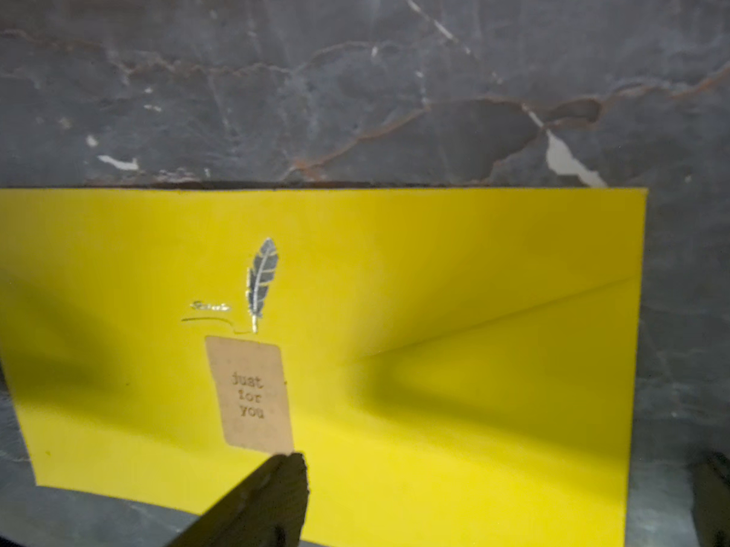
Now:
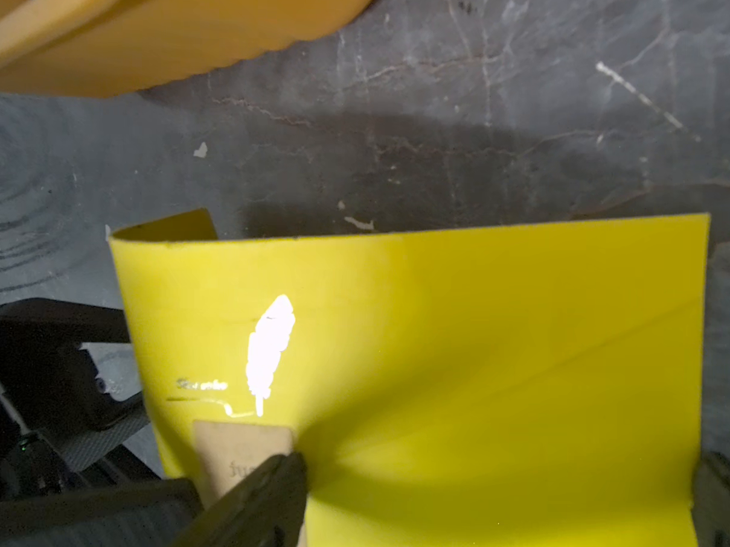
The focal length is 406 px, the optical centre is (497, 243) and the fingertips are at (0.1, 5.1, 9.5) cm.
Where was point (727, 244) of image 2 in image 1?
[502, 161]
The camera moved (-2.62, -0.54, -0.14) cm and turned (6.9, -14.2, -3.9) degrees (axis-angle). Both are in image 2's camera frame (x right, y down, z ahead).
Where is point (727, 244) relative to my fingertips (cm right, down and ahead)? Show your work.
In image 1: (502, 161)
Lens distortion: small
Without the rotation = (502, 161) rotated by (-6.9, 14.2, 3.9) degrees = (608, 213)
Disparity in x = 608 − 727 = -119 px
Pixels from centre = 608 − 497 = 111 px
Depth = (focal length × move right − pixels from centre × move ahead) ÷ disparity = (406 × (-2.62) − 111 × (-0.14)) ÷ (-119) = (-1063.72 − (-15.54)) ÷ (-119) = -1048.18 ÷ (-119) = 8.8 cm
Right of the camera = (x − centre x) × depth ÷ focal length = (727 − 497) × 8.8 ÷ 406 = 5.0 cm
Down from the camera = (y − centre y) × depth ÷ focal length = (244 − 243) × 8.8 ÷ 406 = 0.0 cm
Offset = (right, down, depth) − fingertips = (5.0, 0.0, 8.8) − (0.1, 5.1, 9.5) = (4.9, -5.1, -0.7) cm
Between the fingers? no
